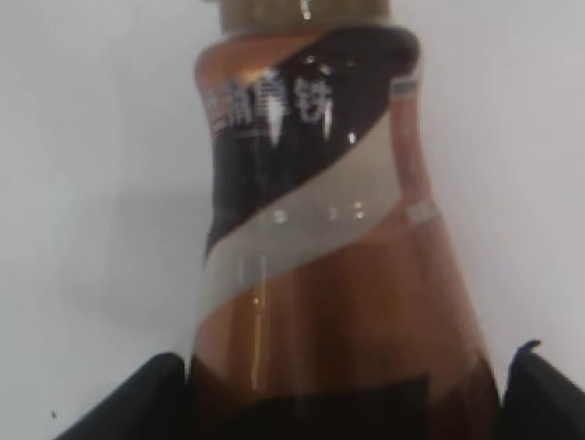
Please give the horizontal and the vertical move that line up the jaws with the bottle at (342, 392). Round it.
0 cm left, then 2 cm up
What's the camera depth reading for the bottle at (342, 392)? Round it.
9 cm
